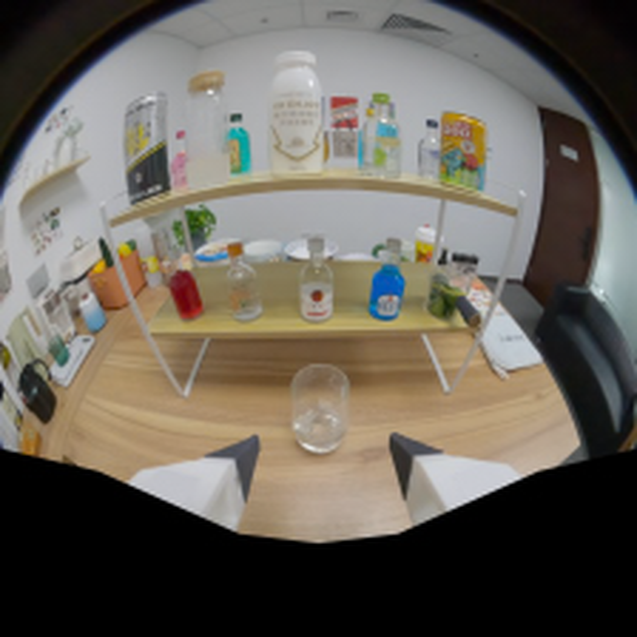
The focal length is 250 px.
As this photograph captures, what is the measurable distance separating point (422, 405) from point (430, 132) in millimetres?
433

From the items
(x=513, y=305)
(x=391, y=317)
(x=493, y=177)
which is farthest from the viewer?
(x=513, y=305)

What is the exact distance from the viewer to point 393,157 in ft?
0.624

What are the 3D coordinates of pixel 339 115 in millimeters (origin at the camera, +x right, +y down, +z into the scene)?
(162, -1570, 1398)

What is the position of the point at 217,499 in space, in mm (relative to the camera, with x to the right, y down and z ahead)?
(-35, 62, 64)

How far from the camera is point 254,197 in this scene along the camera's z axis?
71.84 inches

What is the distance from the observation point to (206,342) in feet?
1.646

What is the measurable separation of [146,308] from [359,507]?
0.741 m

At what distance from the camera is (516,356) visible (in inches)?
16.58

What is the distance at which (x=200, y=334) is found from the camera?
0.295 meters

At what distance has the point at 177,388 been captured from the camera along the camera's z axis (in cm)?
36.9

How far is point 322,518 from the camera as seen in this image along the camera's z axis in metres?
0.241

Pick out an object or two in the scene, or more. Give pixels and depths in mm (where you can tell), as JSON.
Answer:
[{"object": "red bottle", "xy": [186, 291], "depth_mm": 285}, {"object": "dark chair", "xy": [595, 362]}, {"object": "red label", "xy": [317, 285], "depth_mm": 270}, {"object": "clear bottle", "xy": [245, 288]}, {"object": "blue bottle", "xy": [385, 288], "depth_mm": 278}, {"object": "green bottle", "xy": [445, 294], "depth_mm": 278}]

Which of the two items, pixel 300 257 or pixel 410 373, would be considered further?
pixel 300 257

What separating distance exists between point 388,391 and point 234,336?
0.887ft

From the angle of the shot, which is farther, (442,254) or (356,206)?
(356,206)

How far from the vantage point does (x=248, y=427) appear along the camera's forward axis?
35.3cm

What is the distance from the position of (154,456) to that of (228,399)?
0.174m
